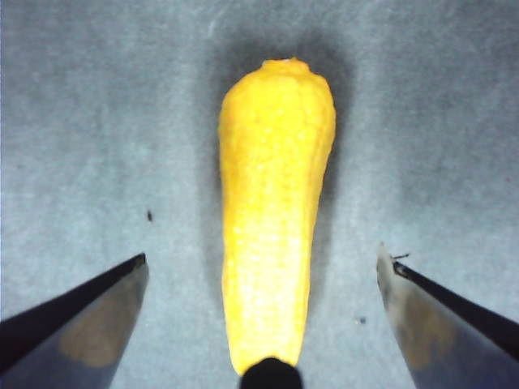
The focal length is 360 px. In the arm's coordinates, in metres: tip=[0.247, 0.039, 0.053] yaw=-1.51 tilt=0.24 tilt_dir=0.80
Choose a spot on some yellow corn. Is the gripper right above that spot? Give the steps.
Yellow corn: at (272, 220)
Where the gripper would land: (277, 257)
Gap right in the image ~ -0.003 m
Gap up in the image ~ 0.015 m
Image right, in the arm's axes = (cos(yaw), sin(yaw)) = (cos(-1.51), sin(-1.51)) = (0.061, -0.998)
Image up, in the arm's axes = (-sin(yaw), cos(yaw)) = (0.998, 0.061)
Move = gap right * image right + gap up * image up = -0.003 * (0.061, -0.998) + 0.015 * (0.998, 0.061) = (0.015, 0.004) m
Goal = tip + move = (0.247, 0.039) + (0.015, 0.004) = (0.262, 0.043) m
Length of the move = sqrt(0.015**2 + 0.004**2) = 0.016 m
Lined up (within 0.02 m)? 0.016 < 0.02, so yes
